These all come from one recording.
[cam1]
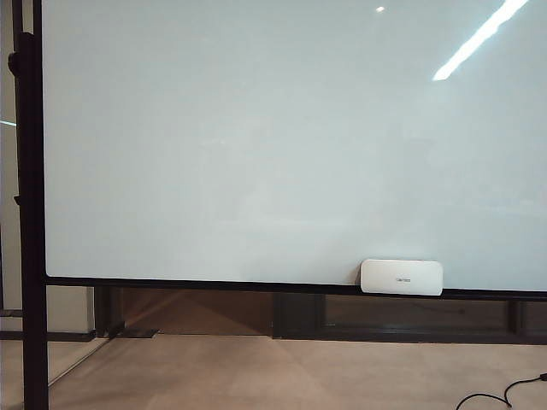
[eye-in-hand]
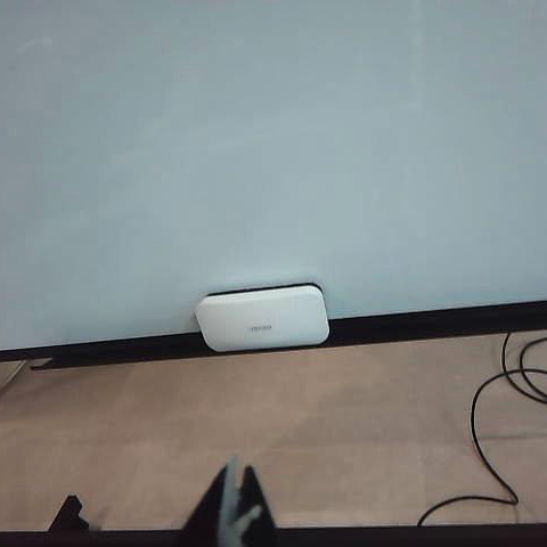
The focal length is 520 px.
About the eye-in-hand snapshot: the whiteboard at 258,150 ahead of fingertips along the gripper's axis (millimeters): 370
